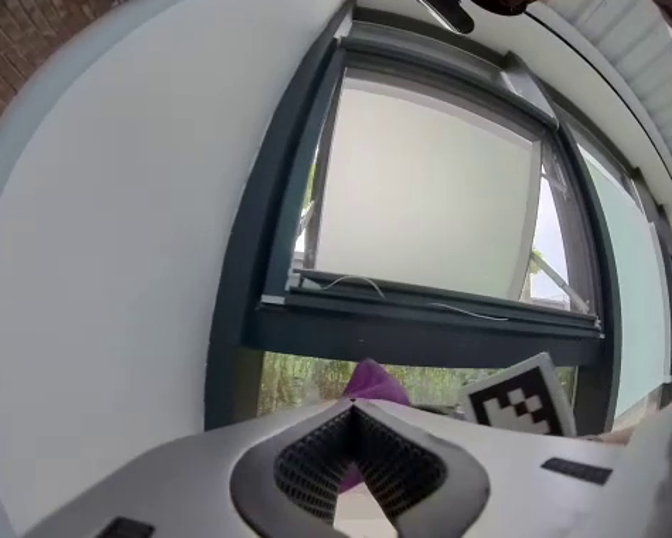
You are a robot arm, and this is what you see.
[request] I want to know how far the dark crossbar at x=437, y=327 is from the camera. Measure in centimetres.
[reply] 29.8 centimetres
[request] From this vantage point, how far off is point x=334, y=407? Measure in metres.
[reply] 0.088 metres
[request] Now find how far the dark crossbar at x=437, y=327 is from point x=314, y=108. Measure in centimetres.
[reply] 47.5 centimetres
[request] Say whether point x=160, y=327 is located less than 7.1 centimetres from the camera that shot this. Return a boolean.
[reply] false
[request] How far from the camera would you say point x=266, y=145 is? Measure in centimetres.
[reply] 32.2 centimetres
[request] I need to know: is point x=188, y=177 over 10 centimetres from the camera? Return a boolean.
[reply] true
